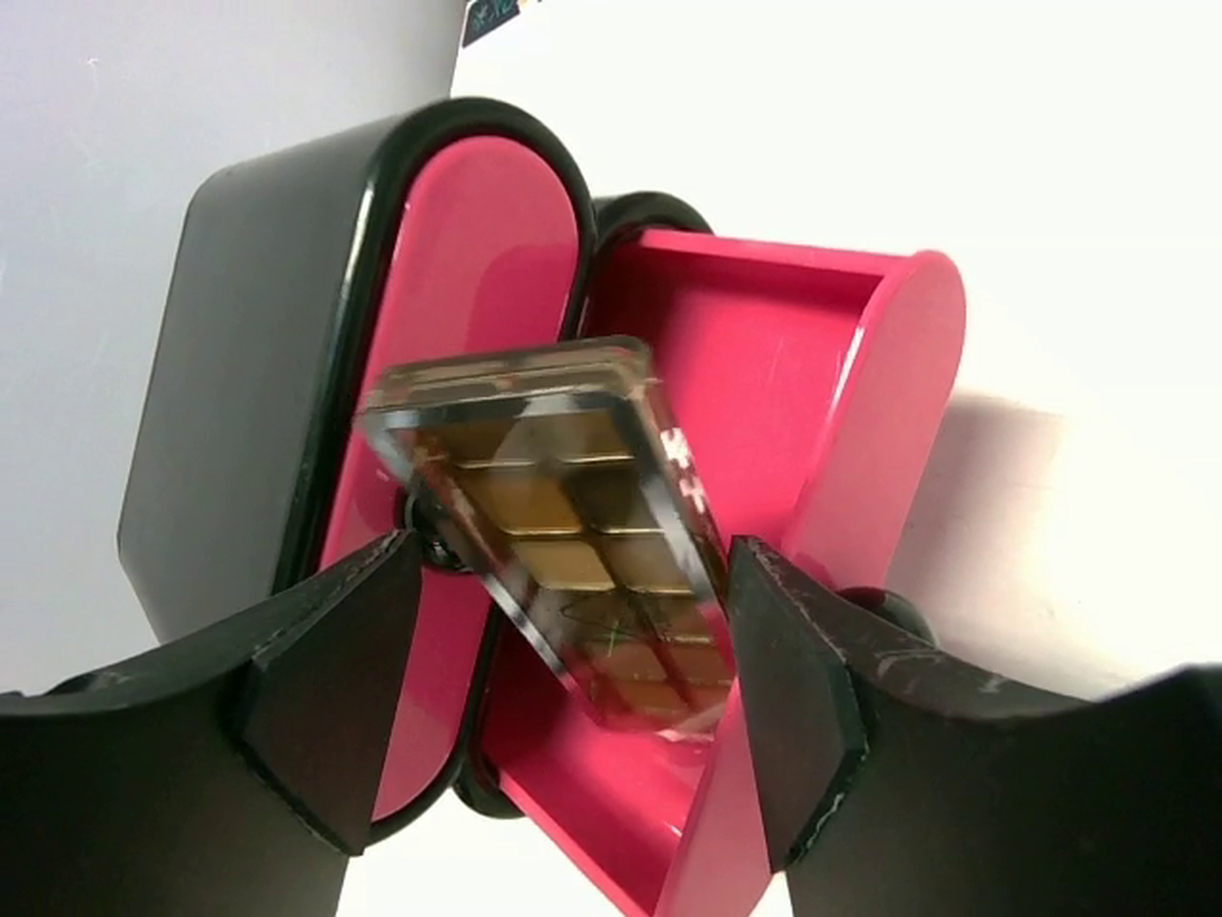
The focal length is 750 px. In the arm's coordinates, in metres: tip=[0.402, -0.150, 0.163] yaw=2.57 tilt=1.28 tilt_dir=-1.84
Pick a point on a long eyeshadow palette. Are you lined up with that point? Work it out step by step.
Long eyeshadow palette: at (548, 459)
Spot straight below the gripper: (577, 551)
Gap right in the image ~ 0.011 m (measured parallel to the ground, though from here the point appears left of the landing spot)
Gap up in the image ~ 0.012 m
Image right, in the arm's axes = (cos(yaw), sin(yaw)) = (cos(2.57), sin(2.57)) = (-0.841, 0.541)
Image up, in the arm's axes = (-sin(yaw), cos(yaw)) = (-0.541, -0.841)
Move = gap right * image right + gap up * image up = 0.011 * (-0.841, 0.541) + 0.012 * (-0.541, -0.841) = (-0.016, -0.004) m
Target = tip + move = (0.402, -0.150) + (-0.016, -0.004) = (0.386, -0.154) m
Length of the move = sqrt((-0.016)**2 + (-0.004)**2) = 0.016 m
Lined up (within 0.02 m)? 0.016 < 0.02, so yes
